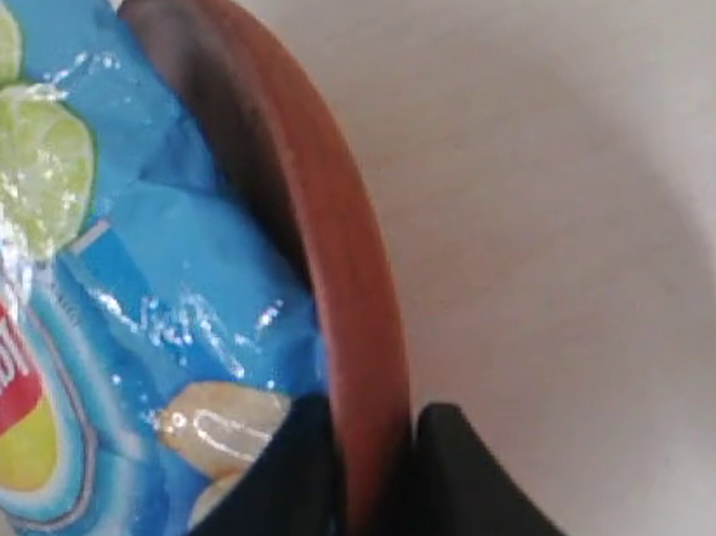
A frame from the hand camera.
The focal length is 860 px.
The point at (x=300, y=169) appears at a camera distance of 11.1 cm.
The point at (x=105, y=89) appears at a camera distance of 13.2 cm.
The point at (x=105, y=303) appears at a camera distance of 13.2 cm.
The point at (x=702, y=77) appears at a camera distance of 12.9 cm.
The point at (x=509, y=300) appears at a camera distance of 15.3 cm.
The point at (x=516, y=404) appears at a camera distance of 15.4 cm.
